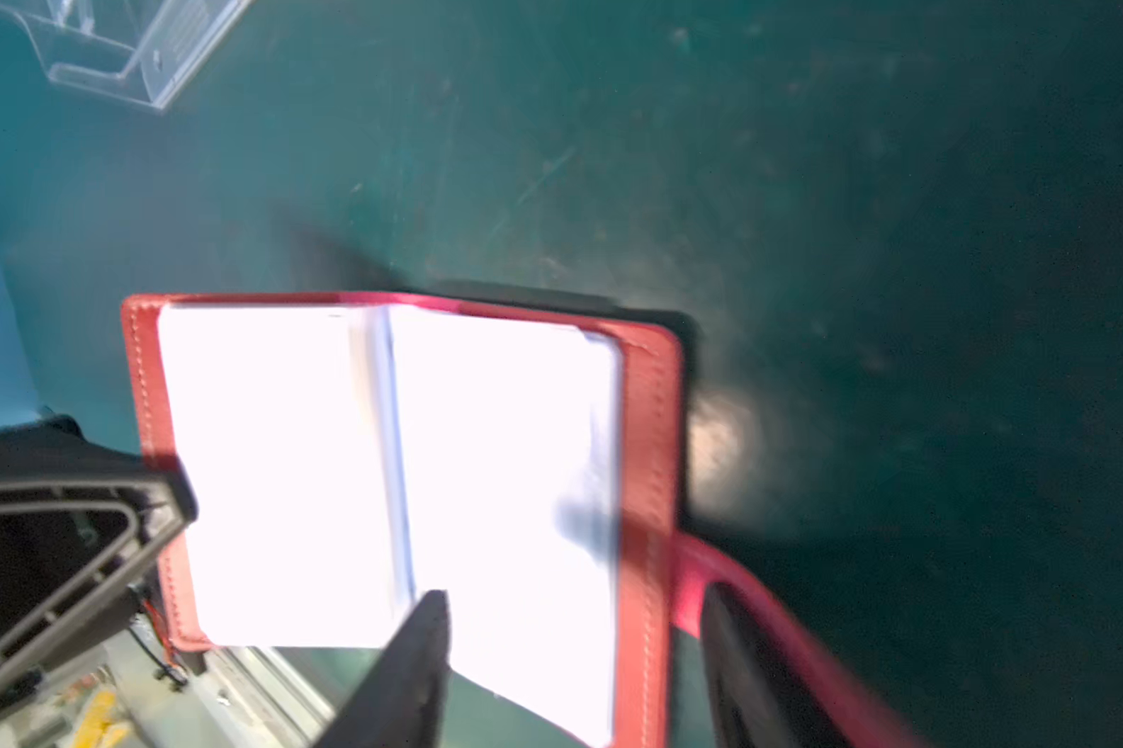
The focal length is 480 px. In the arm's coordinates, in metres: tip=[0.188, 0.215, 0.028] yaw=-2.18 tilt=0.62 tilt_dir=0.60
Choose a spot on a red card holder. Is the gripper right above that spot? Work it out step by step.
Red card holder: pixel (653, 359)
Where the gripper would land: (595, 587)
Offset right in the image ≈ 0.008 m
Offset up in the image ≈ 0.050 m
Image right, in the arm's axes = (cos(yaw), sin(yaw)) = (cos(-2.18), sin(-2.18)) = (-0.572, -0.820)
Image up, in the arm's axes = (-sin(yaw), cos(yaw)) = (0.820, -0.572)
Move = offset right × image right + offset up × image up = 0.008 × (-0.572, -0.820) + 0.050 × (0.820, -0.572) = (0.036, -0.035) m
New position = tip + move = (0.188, 0.215) + (0.036, -0.035) = (0.224, 0.180) m
Length of the move = √(0.036² + (-0.035)²) = 0.050 m
Lined up (within 0.02 m)? 0.050 ≥ 0.02, so no
